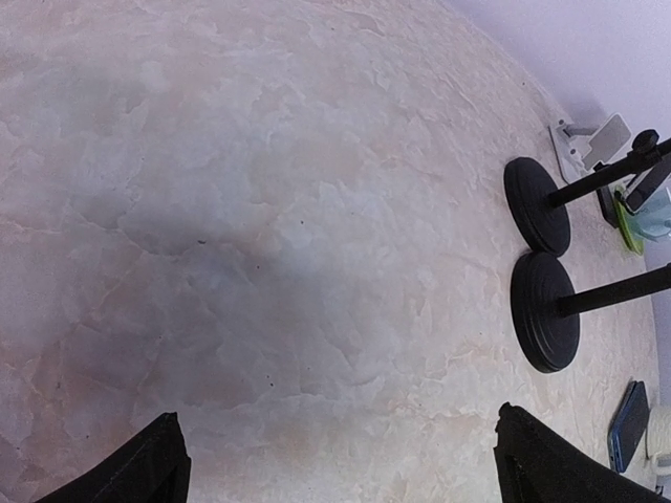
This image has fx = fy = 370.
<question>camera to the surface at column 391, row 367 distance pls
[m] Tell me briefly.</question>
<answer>Roughly 0.200 meters.</answer>
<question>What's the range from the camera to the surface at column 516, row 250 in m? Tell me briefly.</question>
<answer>Depth: 0.306 meters.</answer>
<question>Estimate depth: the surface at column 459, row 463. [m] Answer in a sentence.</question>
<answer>The camera is 0.204 meters from the surface at column 459, row 463.</answer>
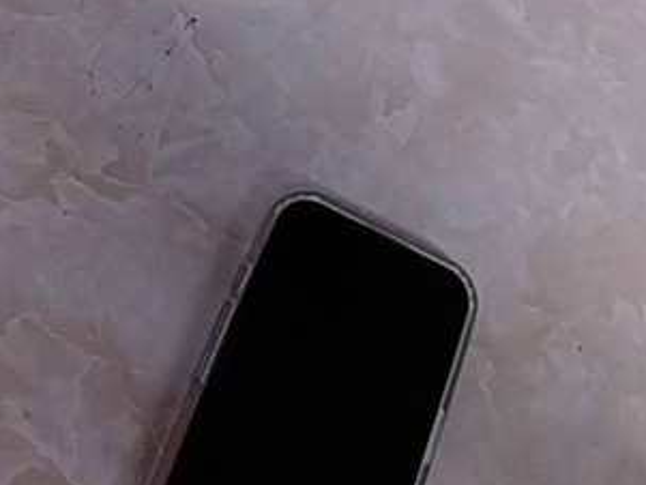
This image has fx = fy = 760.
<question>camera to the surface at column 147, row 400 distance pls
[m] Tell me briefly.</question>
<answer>Roughly 0.215 meters.</answer>
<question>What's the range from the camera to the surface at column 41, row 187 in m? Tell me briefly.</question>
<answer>Depth: 0.222 meters.</answer>
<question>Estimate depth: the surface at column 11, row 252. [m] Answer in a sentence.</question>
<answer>The camera is 0.214 meters from the surface at column 11, row 252.</answer>
